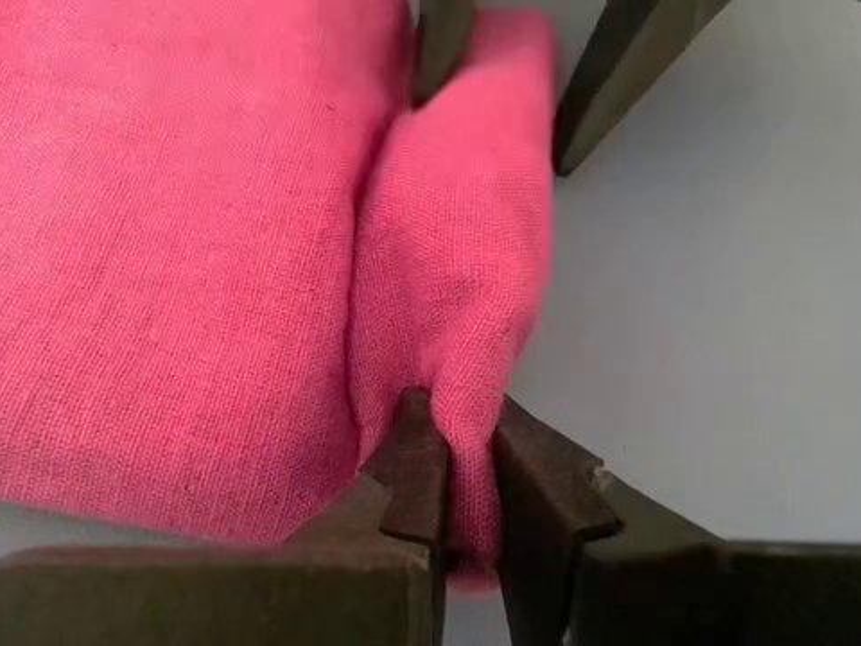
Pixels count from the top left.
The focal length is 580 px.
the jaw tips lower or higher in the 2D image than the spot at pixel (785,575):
higher
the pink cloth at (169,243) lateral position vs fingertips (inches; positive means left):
2.4
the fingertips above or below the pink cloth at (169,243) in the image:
below
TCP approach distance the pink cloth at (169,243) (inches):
1.1
